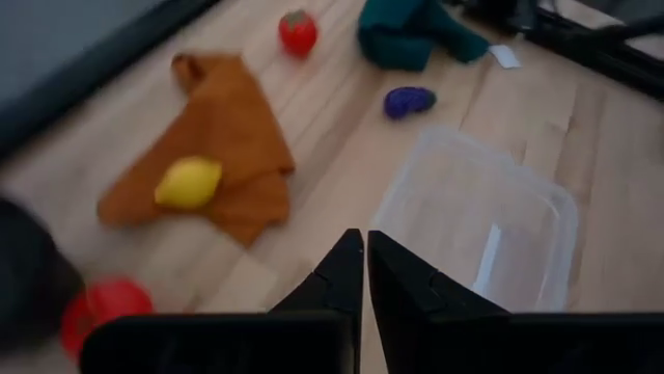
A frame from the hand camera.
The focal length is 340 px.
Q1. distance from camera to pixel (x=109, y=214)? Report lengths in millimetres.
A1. 294

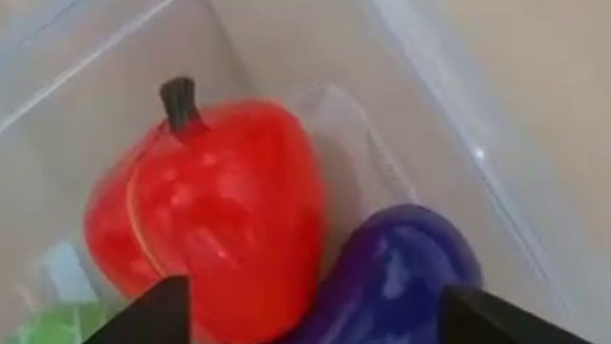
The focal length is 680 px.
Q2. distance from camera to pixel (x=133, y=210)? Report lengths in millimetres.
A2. 143

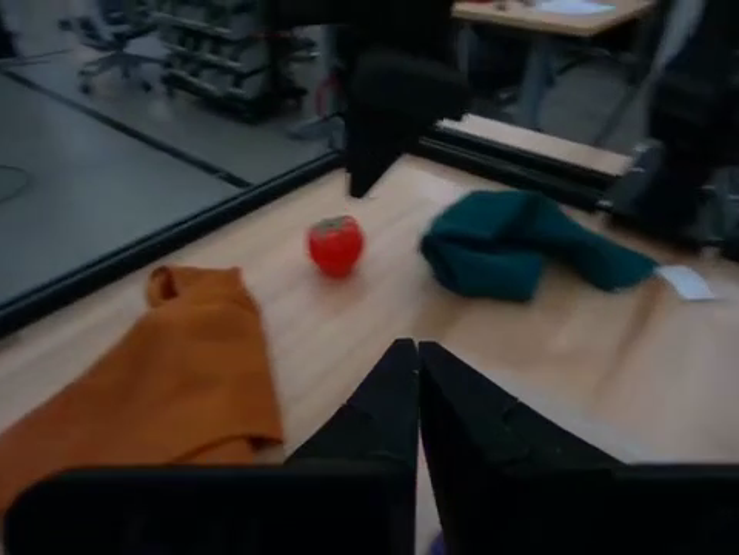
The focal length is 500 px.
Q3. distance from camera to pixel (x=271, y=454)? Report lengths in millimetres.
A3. 319

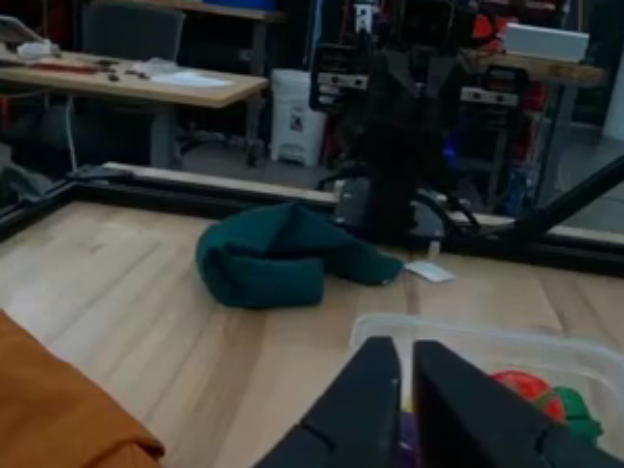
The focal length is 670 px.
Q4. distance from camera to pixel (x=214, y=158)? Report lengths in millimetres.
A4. 4824

